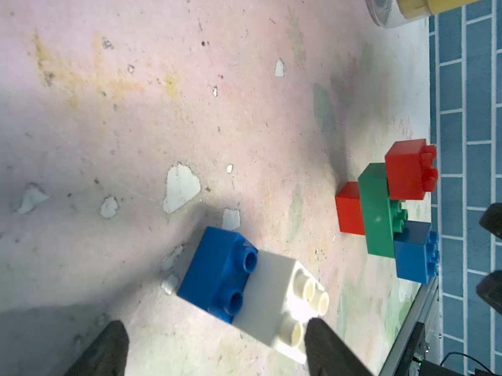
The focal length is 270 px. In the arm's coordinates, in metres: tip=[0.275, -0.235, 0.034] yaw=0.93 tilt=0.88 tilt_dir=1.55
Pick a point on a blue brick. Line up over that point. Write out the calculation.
Blue brick: at (214, 269)
Where the gripper would land: (189, 308)
Gap right in the image ≈ 0.009 m
Gap up in the image ≈ 0.013 m
Image right, in the arm's axes = (cos(yaw), sin(yaw)) = (cos(0.93), sin(0.93)) = (0.598, 0.802)
Image up, in the arm's axes = (-sin(yaw), cos(yaw)) = (-0.802, 0.598)
Move = gap right × image right + gap up × image up = 0.009 × (0.598, 0.802) + 0.013 × (-0.802, 0.598) = (-0.005, 0.015) m
New position = tip + move = (0.275, -0.235) + (-0.005, 0.015) = (0.270, -0.220) m
Length of the move = √((-0.005)² + 0.015²) = 0.016 m
Lined up before moving (within 0.02 m)? 0.016 < 0.02, so yes
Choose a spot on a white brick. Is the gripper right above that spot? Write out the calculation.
White brick: at (277, 288)
Where the gripper would land: (189, 308)
Gap right in the image ≈ 0.024 m
Gap up in the image ≈ 0.007 m
Image right, in the arm's axes = (cos(yaw), sin(yaw)) = (cos(0.93), sin(0.93)) = (0.598, 0.802)
Image up, in the arm's axes = (-sin(yaw), cos(yaw)) = (-0.802, 0.598)
Move = gap right × image right + gap up × image up = 0.024 × (0.598, 0.802) + 0.007 × (-0.802, 0.598) = (0.009, 0.023) m
New position = tip + move = (0.275, -0.235) + (0.009, 0.023) = (0.284, -0.212) m
Length of the move = √(0.009² + 0.023²) = 0.025 m
Lined up (within 0.02 m)? 0.025 ≥ 0.02, so no
